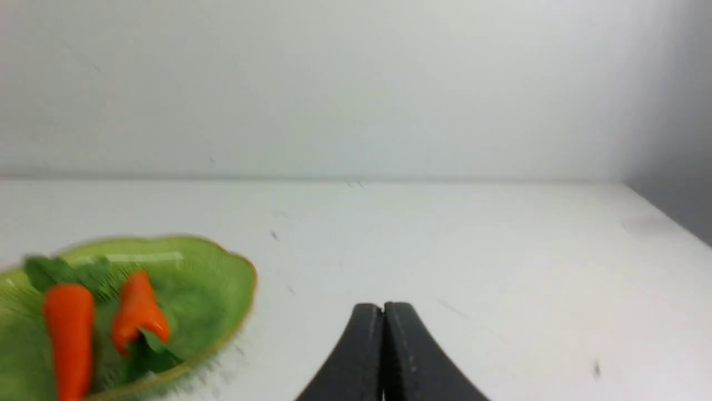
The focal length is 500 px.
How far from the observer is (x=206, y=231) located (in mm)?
653

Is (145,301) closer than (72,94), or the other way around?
(145,301)

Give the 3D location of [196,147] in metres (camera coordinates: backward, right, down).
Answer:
(-0.766, -0.259, -0.094)

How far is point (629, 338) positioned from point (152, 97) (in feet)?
2.19

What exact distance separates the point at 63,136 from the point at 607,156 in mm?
820

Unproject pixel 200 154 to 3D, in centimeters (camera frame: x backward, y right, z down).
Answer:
(-77.2, -25.4, -8.4)

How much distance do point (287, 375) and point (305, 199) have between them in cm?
36.7

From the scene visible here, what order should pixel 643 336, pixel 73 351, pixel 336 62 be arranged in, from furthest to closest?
1. pixel 336 62
2. pixel 643 336
3. pixel 73 351

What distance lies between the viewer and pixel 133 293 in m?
0.44

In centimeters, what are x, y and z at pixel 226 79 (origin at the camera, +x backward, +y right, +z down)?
(-71.3, -19.8, -18.3)

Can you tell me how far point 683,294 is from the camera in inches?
20.78

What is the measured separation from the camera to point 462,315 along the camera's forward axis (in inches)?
19.44

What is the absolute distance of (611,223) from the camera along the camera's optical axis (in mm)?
674

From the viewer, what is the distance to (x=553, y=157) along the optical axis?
2.561ft

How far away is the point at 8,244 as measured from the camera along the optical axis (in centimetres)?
62.3

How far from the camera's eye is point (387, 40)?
0.69 meters

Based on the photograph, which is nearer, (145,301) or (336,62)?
(145,301)

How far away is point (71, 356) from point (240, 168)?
446 mm

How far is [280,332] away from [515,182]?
0.49m

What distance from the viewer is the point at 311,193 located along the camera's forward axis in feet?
2.51

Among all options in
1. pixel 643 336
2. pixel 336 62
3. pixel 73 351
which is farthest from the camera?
pixel 336 62

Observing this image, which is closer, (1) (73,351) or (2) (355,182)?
(1) (73,351)

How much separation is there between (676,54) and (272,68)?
56.5 cm
